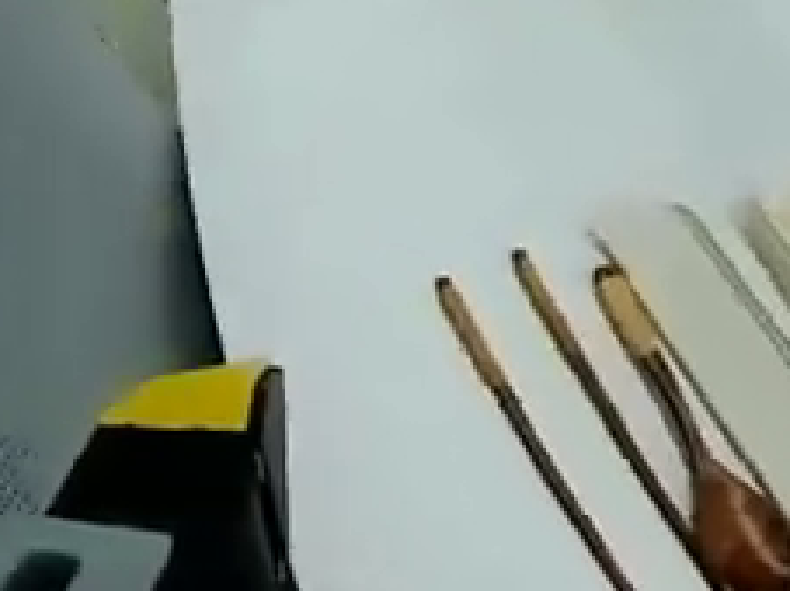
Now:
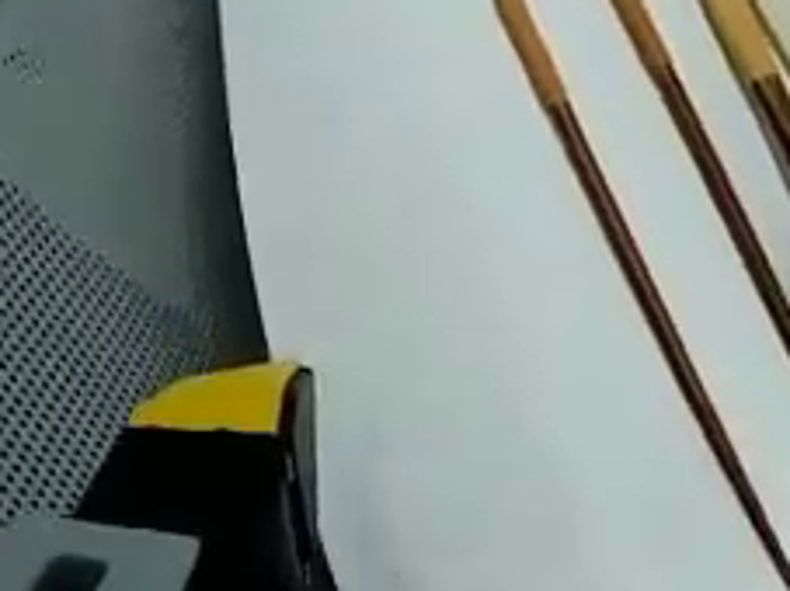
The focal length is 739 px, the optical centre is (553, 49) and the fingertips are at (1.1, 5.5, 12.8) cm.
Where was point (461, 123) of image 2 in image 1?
[424, 397]
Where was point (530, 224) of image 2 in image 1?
[486, 477]
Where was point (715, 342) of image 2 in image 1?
[630, 546]
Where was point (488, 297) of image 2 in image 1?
[462, 526]
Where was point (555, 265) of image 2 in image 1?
[508, 501]
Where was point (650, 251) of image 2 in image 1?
[577, 488]
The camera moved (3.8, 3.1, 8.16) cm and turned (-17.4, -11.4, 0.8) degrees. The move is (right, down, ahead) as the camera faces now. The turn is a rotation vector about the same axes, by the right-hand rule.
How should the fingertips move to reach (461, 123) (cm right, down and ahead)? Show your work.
Same point in image 1: (424, 397)
Lens distortion: too large to triangulate
Estimated depth ≈ 24.1 cm
Right of the camera = (x − centre x) × depth / focal length = (461 − 553) × 24.1 / 739 = -3.0 cm
Down from the camera = (y − centre y) × depth / focal length = (123 − 49) × 24.1 / 739 = 2.4 cm
From the fingertips = (right, down, depth) − fingertips = (-3.0, 2.4, 24.1) − (1.1, 5.5, 12.8) = (-4.1, -3.1, 11.3) cm
Between the fingers? no
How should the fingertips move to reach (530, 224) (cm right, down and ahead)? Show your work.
Same point in image 1: (486, 477)
Lens distortion: too large to triangulate
Estimated depth ≈ 22.1 cm
Right of the camera = (x − centre x) × depth / focal length = (530 − 553) × 22.1 / 739 = -0.7 cm
Down from the camera = (y − centre y) × depth / focal length = (224 − 49) × 22.1 / 739 = 5.2 cm
From the fingertips = (right, down, depth) − fingertips = (-0.7, 5.2, 22.1) − (1.1, 5.5, 12.8) = (-1.8, -0.3, 9.3) cm
Between the fingers? no
